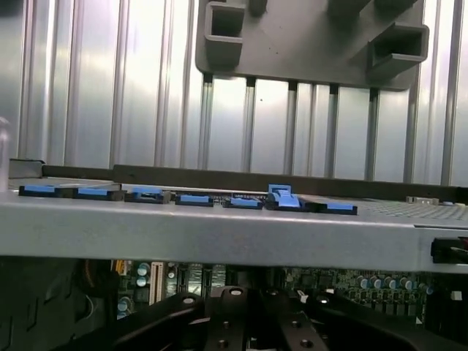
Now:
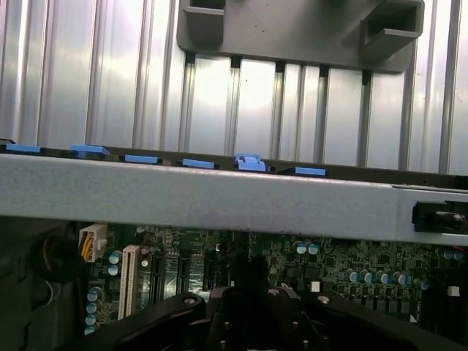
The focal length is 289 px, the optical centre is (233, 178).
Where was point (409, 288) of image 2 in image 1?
[415, 292]
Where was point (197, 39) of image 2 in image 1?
[215, 63]
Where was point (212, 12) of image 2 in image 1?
[232, 40]
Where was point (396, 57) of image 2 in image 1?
[401, 76]
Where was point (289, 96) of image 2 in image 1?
[301, 113]
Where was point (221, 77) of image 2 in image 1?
[238, 96]
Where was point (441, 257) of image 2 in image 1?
hidden
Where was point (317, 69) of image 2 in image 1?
[328, 87]
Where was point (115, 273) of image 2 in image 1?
[143, 284]
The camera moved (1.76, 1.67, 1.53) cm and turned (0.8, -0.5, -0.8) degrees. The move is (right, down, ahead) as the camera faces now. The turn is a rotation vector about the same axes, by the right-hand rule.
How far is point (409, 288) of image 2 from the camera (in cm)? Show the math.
In image 1: (415, 292)
Lens distortion: small
Without the rotation = (415, 292) rotated by (-0.8, 0.5, 0.8) degrees = (418, 300)
Parallax in y = 300 − 288 = 12 px
Pixels from centre = 300 − 178 = 122 px
Depth = (focal length × move down − pixels from centre × move ahead) / parallax = (289 × 1.67 − 122 × 1.53) / 12 = (482.63 − 186.66) / 12 = 295.97 / 12 = 24.7 cm
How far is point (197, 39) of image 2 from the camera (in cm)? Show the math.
In image 1: (215, 63)
Lens distortion: small
Without the rotation = (215, 63) rotated by (-0.8, 0.5, 0.8) degrees = (219, 67)
Parallax in y = 67 − 39 = 28 px
Pixels from centre = 67 − 178 = -111 px
Depth = (focal length × move down − pixels from centre × move ahead) / parallax = (289 × 1.67 − (-111) × 1.53) / 28 = (482.63 − (-169.83)) / 28 = 652.46 / 28 = 23.3 cm
